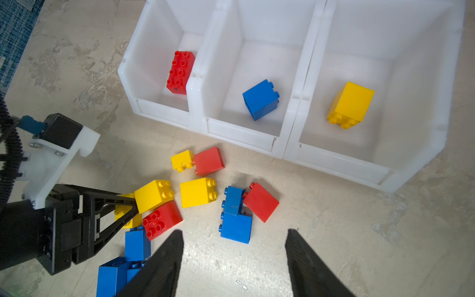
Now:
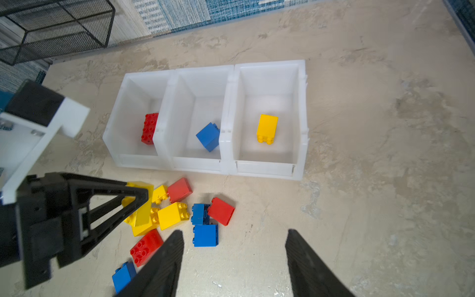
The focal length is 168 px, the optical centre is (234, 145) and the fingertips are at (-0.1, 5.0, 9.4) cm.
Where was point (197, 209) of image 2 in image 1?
[232, 193]
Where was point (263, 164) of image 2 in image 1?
[341, 158]
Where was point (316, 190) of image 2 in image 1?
[401, 207]
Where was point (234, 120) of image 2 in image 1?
[316, 82]
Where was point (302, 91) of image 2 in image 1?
[450, 54]
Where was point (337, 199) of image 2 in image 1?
[430, 228]
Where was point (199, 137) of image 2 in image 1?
[246, 98]
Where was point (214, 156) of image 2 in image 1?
[265, 129]
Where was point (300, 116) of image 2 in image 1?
[436, 99]
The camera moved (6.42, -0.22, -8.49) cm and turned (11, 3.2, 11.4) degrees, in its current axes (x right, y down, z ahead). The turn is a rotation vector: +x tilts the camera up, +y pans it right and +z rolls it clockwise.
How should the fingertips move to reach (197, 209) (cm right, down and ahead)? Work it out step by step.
Same point in image 1: (232, 193)
Lens distortion: small
Without the rotation = (232, 193) rotated by (-11, -3.2, -11.4) degrees = (236, 231)
Shift in x = 236 - 197 = 39 px
Pixels from centre = 236 - 234 = 2 px
Depth = (focal length · move right - pixels from centre · move ahead) / shift = (168 · 6.42 - 2 · (-8.49)) / 39 = (1078.56 - (-16.98)) / 39 = 1095.54 / 39 = 28.1 cm
Right of the camera ≈ -6.2 cm
Down from the camera ≈ 10.0 cm
Offset = (right, down, depth) - fingertips = (-6.2, 10.0, 28.1) - (-0.1, 5.0, 9.4) = (-6.1, 5.0, 18.7) cm
Between the fingers? no
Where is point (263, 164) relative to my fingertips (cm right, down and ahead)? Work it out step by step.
Same point in image 1: (341, 158)
Lens distortion: small
Without the rotation = (341, 158) rotated by (-11, -3.2, -11.4) degrees = (334, 170)
Shift in x = 334 - 263 = 71 px
Pixels from centre = 334 - 234 = 100 px
Depth = (focal length · move right - pixels from centre · move ahead) / shift = (168 · 6.42 - 100 · (-8.49)) / 71 = (1078.56 - (-849)) / 71 = 1927.56 / 71 = 27.1 cm
Right of the camera ≈ 4.7 cm
Down from the camera ≈ 2.8 cm
Offset = (right, down, depth) - fingertips = (4.7, 2.8, 27.1) - (-0.1, 5.0, 9.4) = (4.8, -2.2, 17.7) cm
Between the fingers? no
